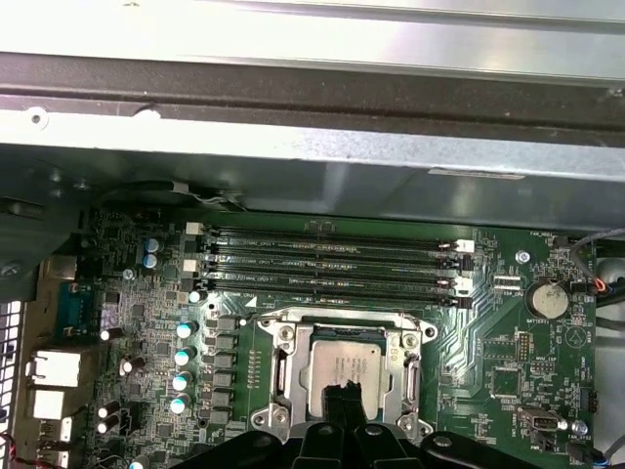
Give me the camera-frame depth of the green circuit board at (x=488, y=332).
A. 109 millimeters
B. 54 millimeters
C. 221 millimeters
C
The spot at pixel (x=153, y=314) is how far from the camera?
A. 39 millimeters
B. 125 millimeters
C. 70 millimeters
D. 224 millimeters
D
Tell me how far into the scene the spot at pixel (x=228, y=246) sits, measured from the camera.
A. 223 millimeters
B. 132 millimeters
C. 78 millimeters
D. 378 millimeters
A
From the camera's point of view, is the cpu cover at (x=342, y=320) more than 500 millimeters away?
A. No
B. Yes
A
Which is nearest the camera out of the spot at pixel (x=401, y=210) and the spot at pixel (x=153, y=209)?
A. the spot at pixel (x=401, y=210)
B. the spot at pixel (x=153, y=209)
A
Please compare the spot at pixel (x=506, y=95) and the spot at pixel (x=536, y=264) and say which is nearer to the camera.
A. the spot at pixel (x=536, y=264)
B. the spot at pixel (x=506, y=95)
B
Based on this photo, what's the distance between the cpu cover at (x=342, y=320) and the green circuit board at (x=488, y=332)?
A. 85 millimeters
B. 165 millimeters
A
